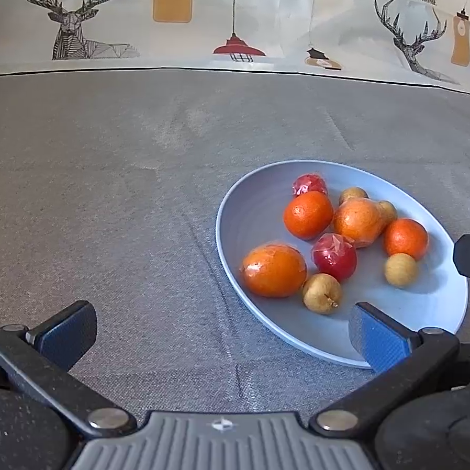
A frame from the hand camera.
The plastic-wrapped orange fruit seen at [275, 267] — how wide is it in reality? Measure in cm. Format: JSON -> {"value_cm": 4.2}
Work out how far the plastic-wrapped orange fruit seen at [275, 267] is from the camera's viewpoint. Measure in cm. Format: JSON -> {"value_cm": 23.8}
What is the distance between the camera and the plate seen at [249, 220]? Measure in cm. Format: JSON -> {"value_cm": 29.4}
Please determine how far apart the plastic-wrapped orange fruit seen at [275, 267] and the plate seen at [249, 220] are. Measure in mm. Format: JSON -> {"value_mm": 64}
